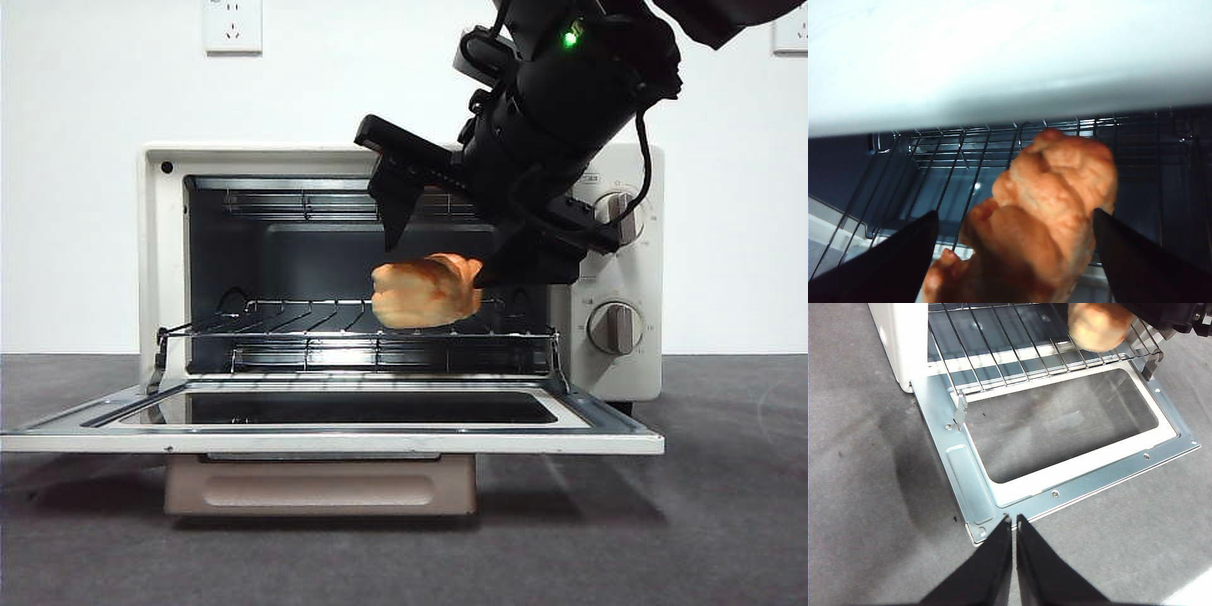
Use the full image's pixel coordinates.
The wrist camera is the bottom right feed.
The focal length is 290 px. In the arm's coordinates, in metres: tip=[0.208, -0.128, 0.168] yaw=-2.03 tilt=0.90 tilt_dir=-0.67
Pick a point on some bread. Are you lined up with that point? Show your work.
Bread: pixel (1095, 325)
Where the gripper would land if lowered vertically: (973, 564)
Error right in the picture ≈ 0.098 m
Error up in the picture ≈ 0.218 m
Picture right, in the arm's axes = (cos(yaw), sin(yaw)) = (cos(-2.03), sin(-2.03)) = (-0.443, -0.896)
Picture up, in the arm's axes = (-sin(yaw), cos(yaw)) = (0.896, -0.443)
Move = error right × picture right + error up × picture up = 0.098 × (-0.443, -0.896) + 0.218 × (0.896, -0.443) = (0.152, -0.184) m
New position = tip + move = (0.208, -0.128) + (0.152, -0.184) = (0.360, -0.312) m
Distance to move = √(0.152² + (-0.184)²) = 0.239 m
Lined up (within 0.02 m)? 0.239 ≥ 0.02, so no
